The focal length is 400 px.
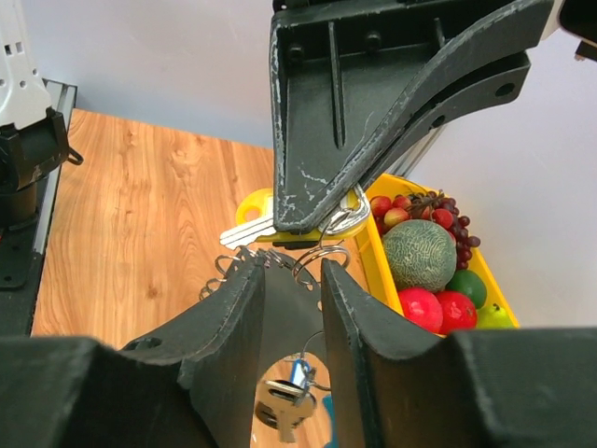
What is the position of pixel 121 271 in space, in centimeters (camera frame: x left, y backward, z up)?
(21.1, -47.5, -5.6)

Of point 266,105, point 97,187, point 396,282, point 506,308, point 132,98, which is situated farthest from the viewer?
point 266,105

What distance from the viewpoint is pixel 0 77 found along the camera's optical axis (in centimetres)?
32.0

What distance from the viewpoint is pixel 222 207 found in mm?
626

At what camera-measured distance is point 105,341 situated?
41.3cm

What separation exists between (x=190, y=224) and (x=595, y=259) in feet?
2.035

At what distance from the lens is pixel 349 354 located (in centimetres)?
8.4

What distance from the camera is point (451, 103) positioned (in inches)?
6.28

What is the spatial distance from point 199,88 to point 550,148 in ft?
2.077

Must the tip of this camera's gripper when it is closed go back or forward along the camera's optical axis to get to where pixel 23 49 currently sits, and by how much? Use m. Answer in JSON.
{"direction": "forward", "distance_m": 0.178}

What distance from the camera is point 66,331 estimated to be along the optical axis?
402mm

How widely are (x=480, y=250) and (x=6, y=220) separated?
77.1cm

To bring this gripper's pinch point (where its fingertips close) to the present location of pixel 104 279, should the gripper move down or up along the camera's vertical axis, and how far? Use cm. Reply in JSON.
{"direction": "down", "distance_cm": 4.7}

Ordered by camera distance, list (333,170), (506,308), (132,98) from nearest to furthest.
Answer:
1. (333,170)
2. (506,308)
3. (132,98)

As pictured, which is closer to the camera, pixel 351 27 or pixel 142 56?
pixel 351 27

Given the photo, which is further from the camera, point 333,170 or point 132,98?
point 132,98

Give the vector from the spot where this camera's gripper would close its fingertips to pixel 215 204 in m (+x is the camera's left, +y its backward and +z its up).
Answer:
(0.122, -0.474, 0.047)

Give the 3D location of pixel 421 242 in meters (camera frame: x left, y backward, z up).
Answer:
(-0.182, -0.594, -0.027)

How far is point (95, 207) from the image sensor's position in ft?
1.711

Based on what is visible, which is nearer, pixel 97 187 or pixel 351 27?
pixel 351 27

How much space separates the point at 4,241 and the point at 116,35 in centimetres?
37.7

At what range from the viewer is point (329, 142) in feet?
0.470

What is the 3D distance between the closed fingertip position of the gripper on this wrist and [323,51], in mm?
86

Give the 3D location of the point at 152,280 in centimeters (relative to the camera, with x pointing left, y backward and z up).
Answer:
(17.7, -48.6, -6.9)

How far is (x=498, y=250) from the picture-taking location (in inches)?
29.96

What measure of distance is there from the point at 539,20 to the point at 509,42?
0.037 feet

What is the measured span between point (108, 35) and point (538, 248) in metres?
0.798
